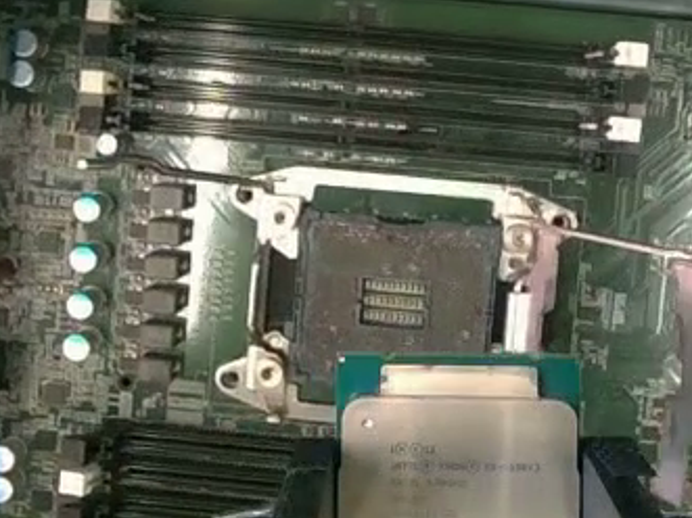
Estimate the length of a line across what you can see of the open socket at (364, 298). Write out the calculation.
Actual size ~ 8.7 cm
Edge pixels: (251, 288), (545, 314)
Size in pixels = sqrt((545 - 251)**2 + (314 - 288)**2) = 295 px
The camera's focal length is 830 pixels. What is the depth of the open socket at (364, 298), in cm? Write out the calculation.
Distance from the camera = focal length * actual size / size in pixels = 830 * 8.7 / 295 = 24.5 cm
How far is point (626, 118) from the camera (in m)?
0.23
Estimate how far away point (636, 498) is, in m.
0.13
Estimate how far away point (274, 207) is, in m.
0.24
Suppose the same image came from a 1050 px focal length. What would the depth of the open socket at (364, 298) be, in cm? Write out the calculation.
Distance from the camera = focal length * actual size / size in pixels = 1050 * 8.7 / 295 = 31.0 cm
